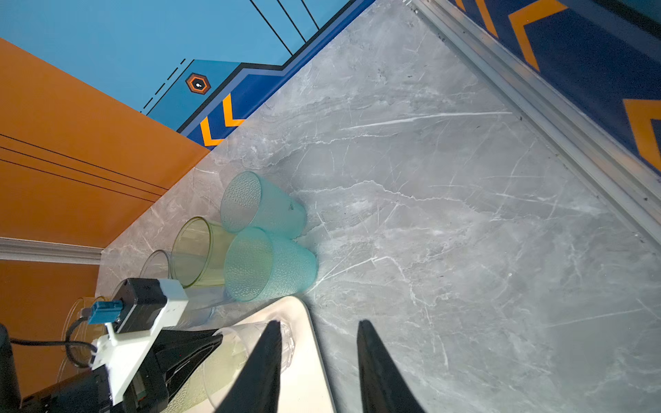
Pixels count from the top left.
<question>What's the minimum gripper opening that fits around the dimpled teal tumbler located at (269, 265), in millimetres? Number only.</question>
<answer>71</answer>
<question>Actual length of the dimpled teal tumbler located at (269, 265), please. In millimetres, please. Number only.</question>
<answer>124</answer>
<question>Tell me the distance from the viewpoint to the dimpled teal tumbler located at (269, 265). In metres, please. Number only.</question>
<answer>0.250</answer>
